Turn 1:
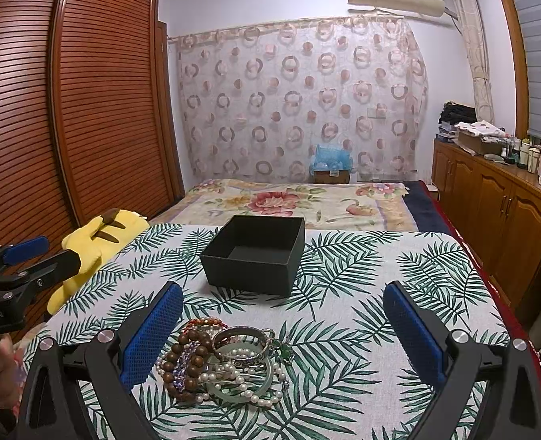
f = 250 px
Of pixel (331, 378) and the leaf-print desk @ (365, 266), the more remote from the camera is the leaf-print desk @ (365, 266).
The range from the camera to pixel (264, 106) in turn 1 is 2.03 m.
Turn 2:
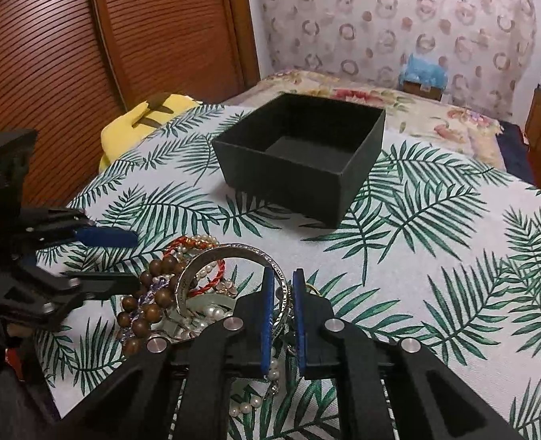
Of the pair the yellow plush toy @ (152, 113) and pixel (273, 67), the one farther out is pixel (273, 67).
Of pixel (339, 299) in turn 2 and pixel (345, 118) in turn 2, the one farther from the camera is pixel (345, 118) in turn 2.
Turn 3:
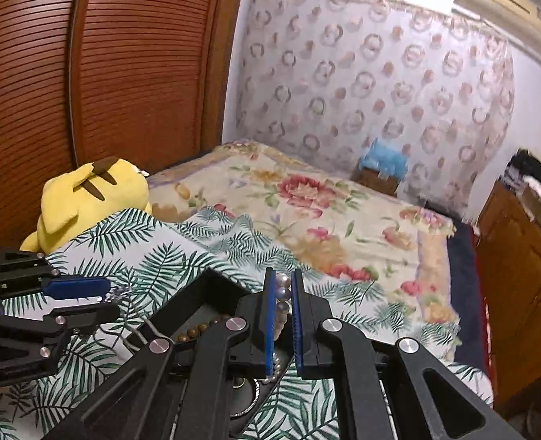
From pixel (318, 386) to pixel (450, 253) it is 1.00 m.
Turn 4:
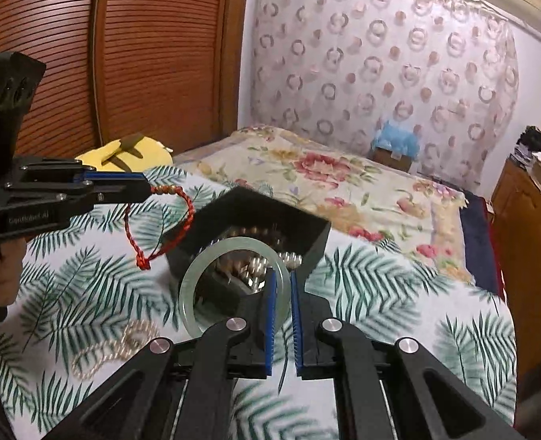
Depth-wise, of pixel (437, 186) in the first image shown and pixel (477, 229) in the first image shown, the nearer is pixel (477, 229) in the first image shown.
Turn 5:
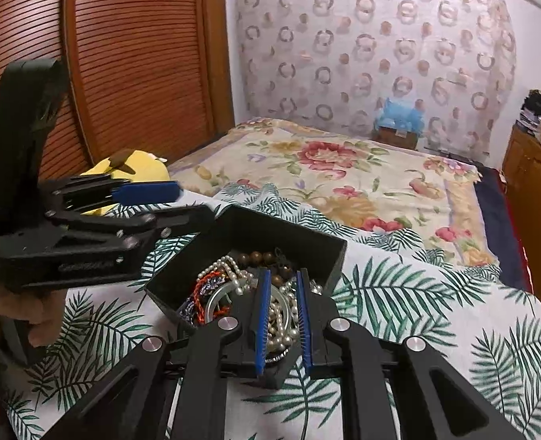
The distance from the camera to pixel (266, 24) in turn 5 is 1.57 m.
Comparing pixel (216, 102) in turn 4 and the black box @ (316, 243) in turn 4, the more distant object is pixel (216, 102) in turn 4.
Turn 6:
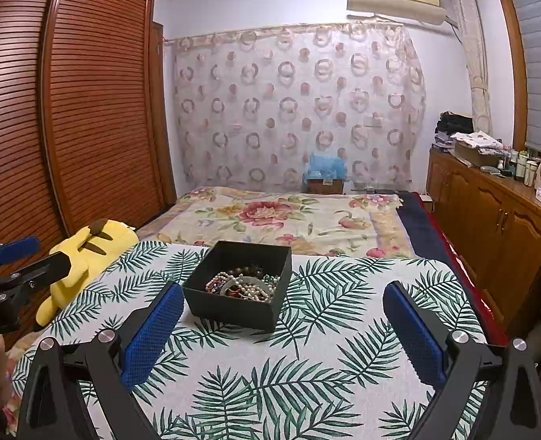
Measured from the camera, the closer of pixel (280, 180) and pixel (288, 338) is pixel (288, 338).
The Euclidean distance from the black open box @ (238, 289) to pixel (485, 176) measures 1.57 m.
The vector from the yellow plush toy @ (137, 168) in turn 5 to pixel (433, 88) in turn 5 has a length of 1.92 m.
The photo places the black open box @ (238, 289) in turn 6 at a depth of 0.35 m.
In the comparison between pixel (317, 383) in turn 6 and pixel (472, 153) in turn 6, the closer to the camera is pixel (317, 383) in turn 6.
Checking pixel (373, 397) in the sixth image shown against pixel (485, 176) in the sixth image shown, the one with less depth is pixel (373, 397) in the sixth image shown.
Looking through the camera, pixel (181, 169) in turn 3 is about 1.05 m away.
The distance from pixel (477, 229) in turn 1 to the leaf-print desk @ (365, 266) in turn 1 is 1.46 m.
